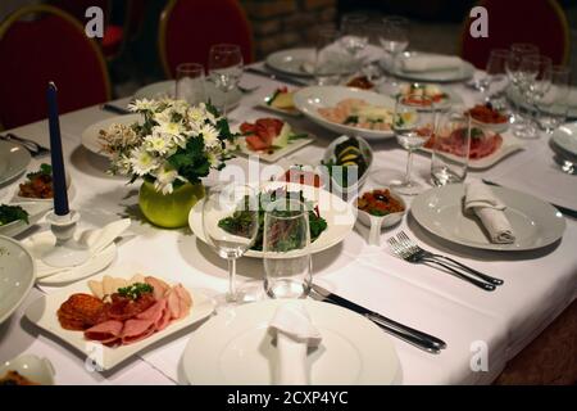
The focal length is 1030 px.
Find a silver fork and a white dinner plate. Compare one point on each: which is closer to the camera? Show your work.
Silver fork: at (430, 258), depth ≈ 162.8 cm
White dinner plate: at (254, 348), depth ≈ 138.7 cm
Depths: 138.7 < 162.8
Closer to the camera: white dinner plate
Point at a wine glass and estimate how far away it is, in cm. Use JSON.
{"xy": [231, 226], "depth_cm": 148.0}
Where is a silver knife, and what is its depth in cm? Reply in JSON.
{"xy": [384, 323], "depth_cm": 146.6}
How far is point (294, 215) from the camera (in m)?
1.429
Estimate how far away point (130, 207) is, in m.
1.778
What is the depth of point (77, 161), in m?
1.959
